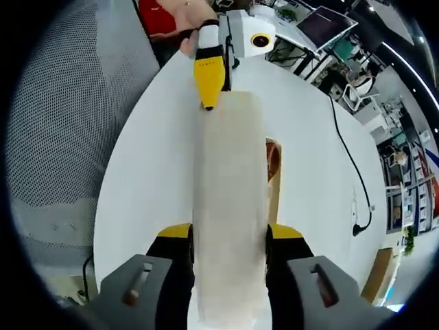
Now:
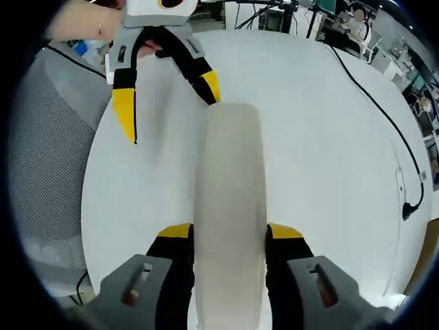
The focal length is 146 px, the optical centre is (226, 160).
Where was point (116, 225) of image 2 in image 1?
[160, 201]
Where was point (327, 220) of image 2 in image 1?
[304, 216]
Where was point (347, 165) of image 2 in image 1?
[319, 188]
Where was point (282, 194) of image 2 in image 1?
[284, 194]
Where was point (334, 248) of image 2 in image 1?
[307, 234]
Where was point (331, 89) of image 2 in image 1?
[321, 136]
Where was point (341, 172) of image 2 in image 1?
[315, 191]
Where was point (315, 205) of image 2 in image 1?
[299, 206]
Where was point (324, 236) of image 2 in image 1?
[302, 225]
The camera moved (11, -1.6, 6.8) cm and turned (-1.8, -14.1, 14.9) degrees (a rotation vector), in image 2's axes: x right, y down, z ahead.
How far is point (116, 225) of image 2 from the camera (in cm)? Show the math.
Same point in image 1: (160, 201)
Lens distortion: too large to triangulate
Depth by eye ≈ 13.0 cm
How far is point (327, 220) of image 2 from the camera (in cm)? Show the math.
Same point in image 1: (304, 216)
Lens distortion: too large to triangulate
Depth by eye ≈ 12.3 cm
